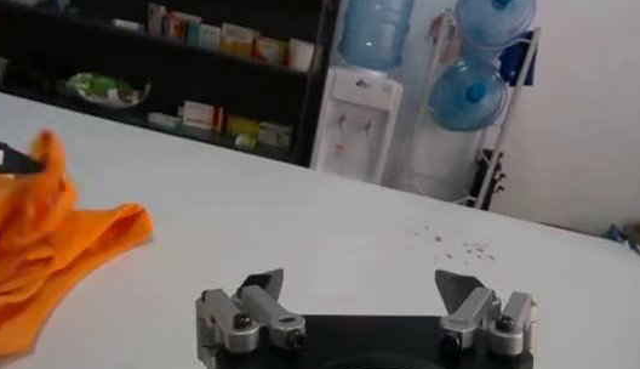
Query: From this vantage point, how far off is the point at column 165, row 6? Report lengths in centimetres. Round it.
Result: 190 centimetres
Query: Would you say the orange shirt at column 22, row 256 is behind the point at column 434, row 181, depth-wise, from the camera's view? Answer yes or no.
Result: No
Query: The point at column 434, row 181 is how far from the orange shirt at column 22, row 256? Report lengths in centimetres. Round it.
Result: 187 centimetres
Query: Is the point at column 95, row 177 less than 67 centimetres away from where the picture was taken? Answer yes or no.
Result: Yes
